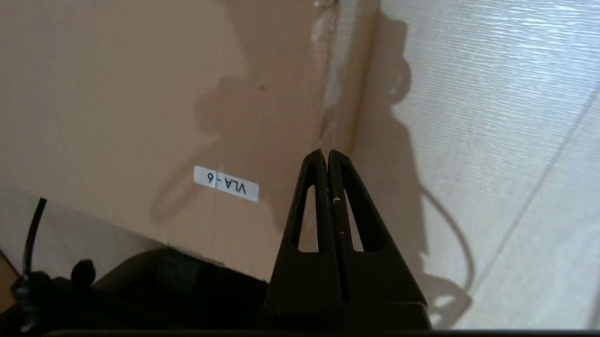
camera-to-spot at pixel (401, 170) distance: 31.5 cm
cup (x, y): not visible
